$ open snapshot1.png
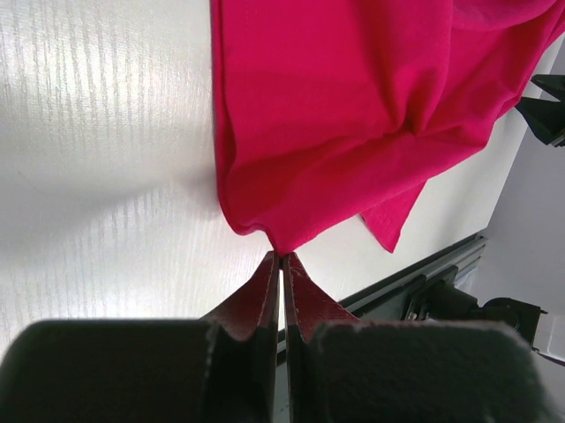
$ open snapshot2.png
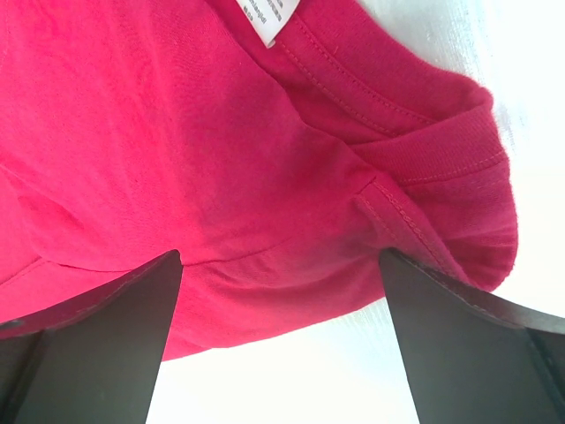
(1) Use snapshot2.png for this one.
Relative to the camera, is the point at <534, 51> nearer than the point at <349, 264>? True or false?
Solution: True.
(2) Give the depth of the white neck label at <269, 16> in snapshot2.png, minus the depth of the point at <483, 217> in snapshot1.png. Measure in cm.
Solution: -55.1 centimetres.
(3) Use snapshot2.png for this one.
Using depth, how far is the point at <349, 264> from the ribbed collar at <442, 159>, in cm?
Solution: 5.9 centimetres.
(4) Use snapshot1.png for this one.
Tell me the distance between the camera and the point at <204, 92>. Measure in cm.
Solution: 15.8 centimetres.
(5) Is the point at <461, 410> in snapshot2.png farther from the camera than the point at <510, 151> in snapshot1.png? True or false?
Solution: False.
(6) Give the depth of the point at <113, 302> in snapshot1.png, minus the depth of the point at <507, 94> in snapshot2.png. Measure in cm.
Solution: 5.8 centimetres.
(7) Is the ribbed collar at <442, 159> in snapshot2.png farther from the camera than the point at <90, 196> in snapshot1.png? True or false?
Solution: False.
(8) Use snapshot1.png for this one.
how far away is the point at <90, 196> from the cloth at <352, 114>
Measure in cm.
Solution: 16.6 centimetres.
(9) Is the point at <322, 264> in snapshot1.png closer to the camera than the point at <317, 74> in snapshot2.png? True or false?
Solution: False.
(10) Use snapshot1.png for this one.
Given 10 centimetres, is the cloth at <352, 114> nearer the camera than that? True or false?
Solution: False.
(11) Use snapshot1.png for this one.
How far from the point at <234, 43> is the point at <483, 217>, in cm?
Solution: 65.9 centimetres.
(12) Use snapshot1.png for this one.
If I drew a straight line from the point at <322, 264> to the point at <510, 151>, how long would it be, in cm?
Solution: 52.7 centimetres.
